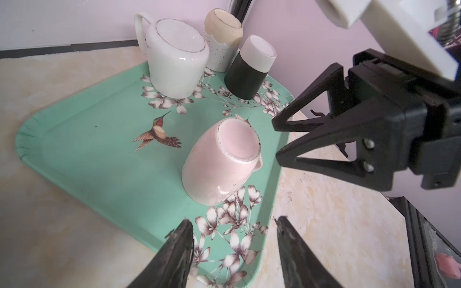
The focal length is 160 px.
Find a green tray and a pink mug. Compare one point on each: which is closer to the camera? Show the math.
Green tray: pixel (75, 144), depth ≈ 19.3 cm
Pink mug: pixel (223, 160), depth ≈ 15.5 cm
Compare the depths: 15.5 < 19.3
Closer: pink mug
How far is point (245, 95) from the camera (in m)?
0.371
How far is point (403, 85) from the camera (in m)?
0.098
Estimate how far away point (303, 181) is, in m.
0.332
